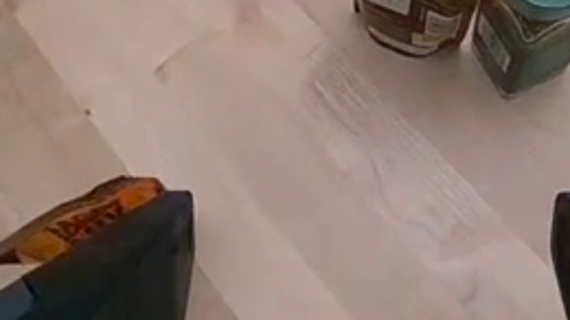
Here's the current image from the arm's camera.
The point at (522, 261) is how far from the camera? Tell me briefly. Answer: Somewhere near 0.371 m.
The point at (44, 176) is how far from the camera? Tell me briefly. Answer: Somewhere near 0.427 m.
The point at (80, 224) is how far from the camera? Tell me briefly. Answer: Somewhere near 0.349 m.
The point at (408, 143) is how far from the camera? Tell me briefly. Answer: Somewhere near 0.396 m.
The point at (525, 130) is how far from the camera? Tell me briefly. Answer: Somewhere near 0.387 m.
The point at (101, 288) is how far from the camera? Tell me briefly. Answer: Somewhere near 0.074 m.
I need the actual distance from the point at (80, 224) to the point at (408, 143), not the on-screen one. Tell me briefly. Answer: Close to 0.179 m.
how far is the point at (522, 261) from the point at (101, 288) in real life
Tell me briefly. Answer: 0.331 m or so.
